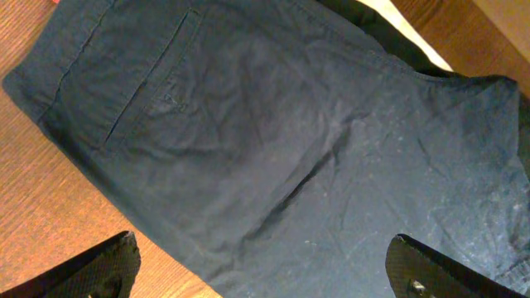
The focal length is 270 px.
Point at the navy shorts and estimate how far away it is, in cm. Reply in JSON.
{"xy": [273, 149], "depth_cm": 25.7}
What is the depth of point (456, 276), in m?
0.064
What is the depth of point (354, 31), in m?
0.243
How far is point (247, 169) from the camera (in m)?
0.258
